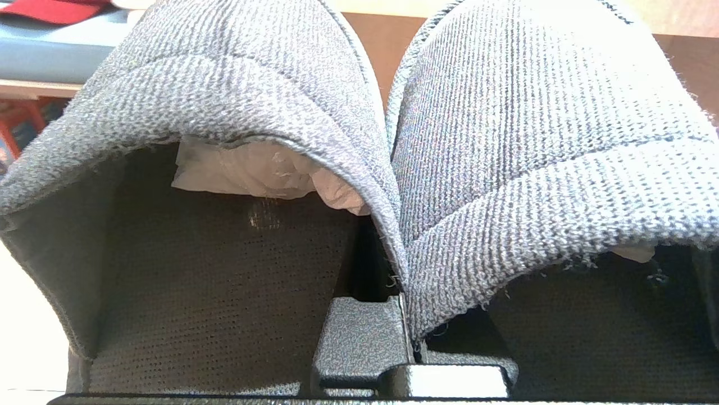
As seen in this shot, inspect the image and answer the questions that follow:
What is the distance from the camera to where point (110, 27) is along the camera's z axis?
2.295ft

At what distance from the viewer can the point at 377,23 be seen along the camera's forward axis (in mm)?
668

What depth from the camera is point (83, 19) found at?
70.7 cm
